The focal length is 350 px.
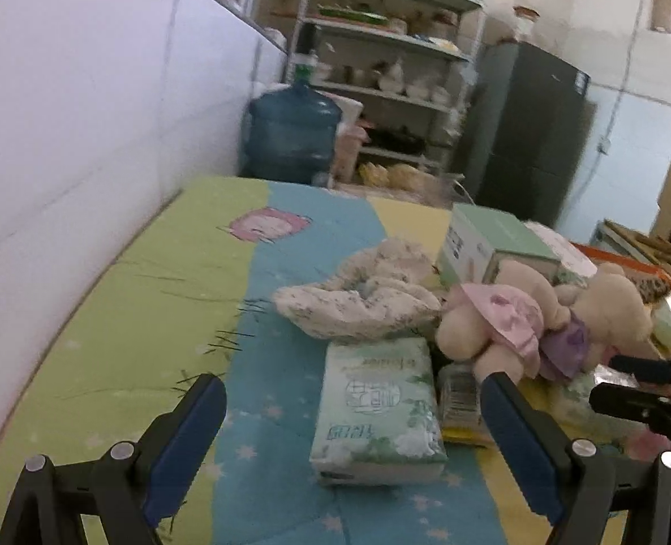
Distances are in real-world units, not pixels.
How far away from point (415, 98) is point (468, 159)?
534 millimetres

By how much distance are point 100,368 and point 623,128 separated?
7.896ft

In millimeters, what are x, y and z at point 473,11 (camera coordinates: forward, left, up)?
(1565, -820, 1624)

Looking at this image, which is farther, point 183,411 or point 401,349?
point 401,349

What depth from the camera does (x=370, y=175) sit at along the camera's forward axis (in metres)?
1.471

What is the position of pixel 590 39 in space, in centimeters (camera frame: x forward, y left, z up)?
(151.7, -176.1, 167.3)

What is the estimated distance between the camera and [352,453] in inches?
4.75

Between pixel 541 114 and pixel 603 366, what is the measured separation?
2001 millimetres

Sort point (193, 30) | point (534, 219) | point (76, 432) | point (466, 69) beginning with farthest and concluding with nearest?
point (534, 219)
point (466, 69)
point (193, 30)
point (76, 432)

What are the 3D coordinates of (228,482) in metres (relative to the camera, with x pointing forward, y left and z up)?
(0.124, 0.047, -0.089)

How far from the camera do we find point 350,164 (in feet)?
4.681

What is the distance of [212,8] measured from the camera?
370mm

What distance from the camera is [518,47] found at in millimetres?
1411

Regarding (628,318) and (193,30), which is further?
(193,30)

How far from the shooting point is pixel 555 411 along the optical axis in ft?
0.560

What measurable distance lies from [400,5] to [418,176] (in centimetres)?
143.0

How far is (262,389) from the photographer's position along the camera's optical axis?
173 mm

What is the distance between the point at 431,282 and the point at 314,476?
0.650ft

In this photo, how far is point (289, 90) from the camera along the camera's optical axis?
866 mm

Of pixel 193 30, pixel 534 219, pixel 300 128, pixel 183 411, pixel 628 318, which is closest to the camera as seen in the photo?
pixel 183 411

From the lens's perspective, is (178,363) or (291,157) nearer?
(178,363)

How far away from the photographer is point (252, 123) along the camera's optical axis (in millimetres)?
869

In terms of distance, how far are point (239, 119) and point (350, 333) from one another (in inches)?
30.39
